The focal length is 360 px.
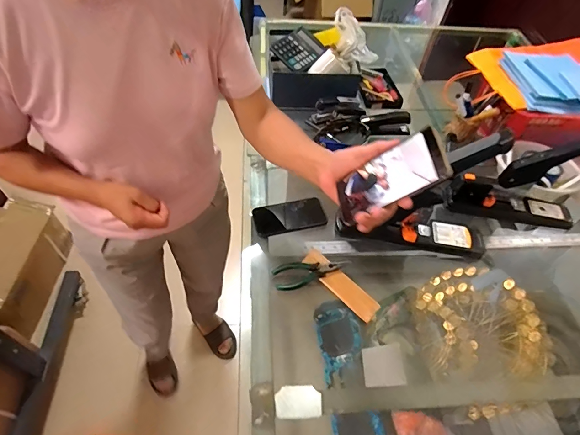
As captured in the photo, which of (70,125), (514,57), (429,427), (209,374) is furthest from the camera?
(209,374)

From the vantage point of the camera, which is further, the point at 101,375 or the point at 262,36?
the point at 101,375

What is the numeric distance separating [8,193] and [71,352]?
85.1cm

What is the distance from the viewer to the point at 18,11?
522 mm

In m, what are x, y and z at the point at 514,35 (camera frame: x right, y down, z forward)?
(1.086, -0.882, 1.756)

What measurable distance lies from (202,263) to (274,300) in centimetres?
50.9

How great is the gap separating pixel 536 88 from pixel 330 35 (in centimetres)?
60.4

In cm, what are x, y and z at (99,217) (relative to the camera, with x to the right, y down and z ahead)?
(-40.5, -0.1, 77.1)

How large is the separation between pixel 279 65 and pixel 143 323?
87.5cm

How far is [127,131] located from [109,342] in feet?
5.59

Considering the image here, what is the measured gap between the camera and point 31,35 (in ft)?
1.75

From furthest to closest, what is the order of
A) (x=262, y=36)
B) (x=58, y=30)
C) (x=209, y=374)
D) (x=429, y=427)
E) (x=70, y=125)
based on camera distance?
(x=262, y=36), (x=209, y=374), (x=429, y=427), (x=70, y=125), (x=58, y=30)

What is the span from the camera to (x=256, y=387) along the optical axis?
24.32 inches

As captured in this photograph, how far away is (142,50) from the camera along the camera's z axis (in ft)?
1.95

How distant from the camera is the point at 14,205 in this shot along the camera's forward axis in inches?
64.51

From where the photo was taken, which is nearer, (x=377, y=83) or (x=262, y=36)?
(x=377, y=83)

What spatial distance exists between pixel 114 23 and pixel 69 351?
6.080 ft

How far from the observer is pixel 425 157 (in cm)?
46.2

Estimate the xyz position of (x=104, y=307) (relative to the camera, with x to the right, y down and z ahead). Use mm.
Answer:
(-1026, 496, 2003)

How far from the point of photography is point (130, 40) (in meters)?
0.58

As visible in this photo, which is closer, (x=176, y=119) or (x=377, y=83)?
(x=176, y=119)

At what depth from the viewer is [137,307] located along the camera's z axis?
0.99 metres

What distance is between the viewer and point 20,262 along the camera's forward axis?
1.49 meters
